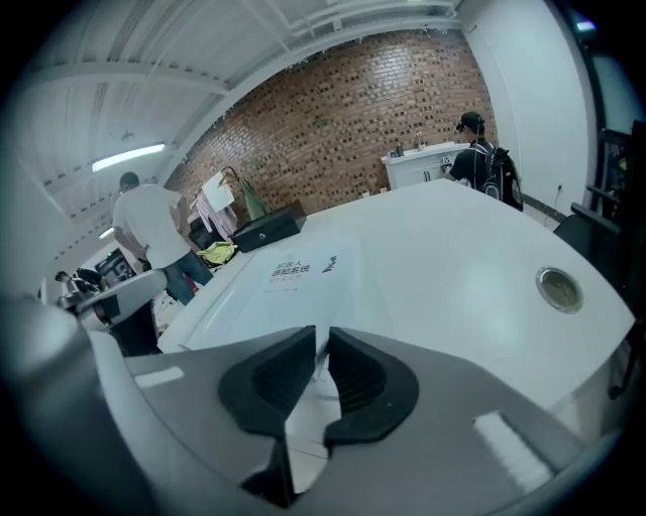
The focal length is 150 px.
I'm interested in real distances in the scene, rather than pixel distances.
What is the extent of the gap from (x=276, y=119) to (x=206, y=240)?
209.4 centimetres

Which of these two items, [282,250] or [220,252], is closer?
[282,250]

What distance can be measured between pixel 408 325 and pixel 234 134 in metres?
2.850

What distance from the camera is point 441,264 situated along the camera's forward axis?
165mm

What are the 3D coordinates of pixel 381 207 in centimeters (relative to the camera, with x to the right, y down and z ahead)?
(16.1, -12.4, 39.6)

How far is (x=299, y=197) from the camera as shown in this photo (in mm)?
2181

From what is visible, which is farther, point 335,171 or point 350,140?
point 335,171

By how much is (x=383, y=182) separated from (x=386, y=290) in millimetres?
2058

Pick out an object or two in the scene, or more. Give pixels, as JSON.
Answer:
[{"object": "book", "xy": [294, 277]}]

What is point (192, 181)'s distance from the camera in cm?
232.1

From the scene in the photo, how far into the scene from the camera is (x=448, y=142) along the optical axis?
133.5 cm

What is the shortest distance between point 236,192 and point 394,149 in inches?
98.21

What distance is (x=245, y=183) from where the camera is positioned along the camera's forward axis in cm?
182.8

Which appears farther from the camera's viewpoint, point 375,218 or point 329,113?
point 329,113

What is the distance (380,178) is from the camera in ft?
5.962

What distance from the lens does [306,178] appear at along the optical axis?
6.608 feet

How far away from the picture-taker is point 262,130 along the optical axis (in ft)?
5.601

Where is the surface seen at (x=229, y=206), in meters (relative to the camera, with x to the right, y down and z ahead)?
(-1.569, -0.772, 2.276)
